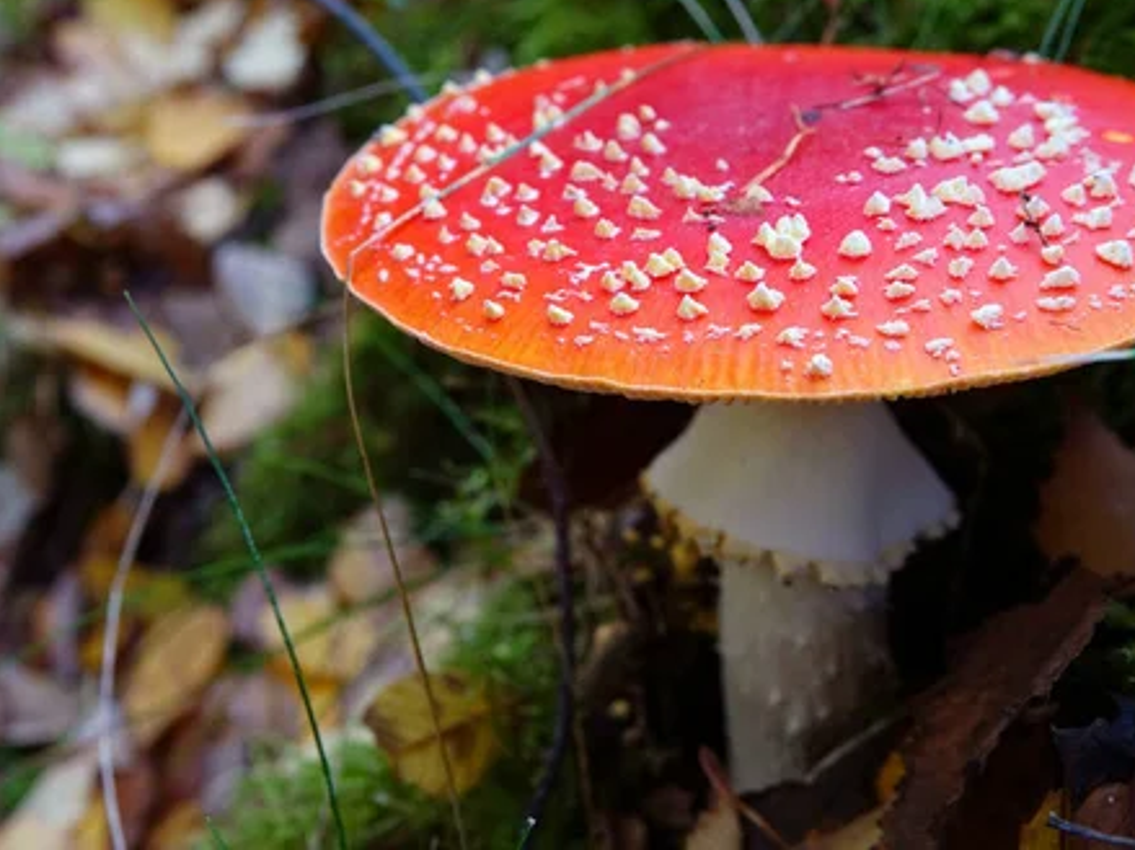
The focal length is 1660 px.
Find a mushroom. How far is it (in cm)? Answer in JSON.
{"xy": [797, 293], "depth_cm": 20.6}
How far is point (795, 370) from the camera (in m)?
0.20
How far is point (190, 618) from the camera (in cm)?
37.9
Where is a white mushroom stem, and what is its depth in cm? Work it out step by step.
Location: (800, 564)
Edge pixels: (800, 404), (800, 776)
Span in pixels = 776 − 404 = 372 px
Physical span ≈ 5.8 cm
Depth = focal length × physical span / span in pixels = 1660 × 5.8 / 372 = 25.9 cm
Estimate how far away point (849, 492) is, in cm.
25.0
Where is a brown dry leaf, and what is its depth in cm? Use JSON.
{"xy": [1118, 505], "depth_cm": 25.2}
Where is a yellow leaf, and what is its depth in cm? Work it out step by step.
Location: (174, 667)
Edge pixels: (133, 732), (213, 608)
Span in pixels = √((213 − 133)² + (732 − 608)²) = 148 px
Physical span ≈ 3.3 cm
Depth = focal length × physical span / span in pixels = 1660 × 3.3 / 148 = 37.0 cm
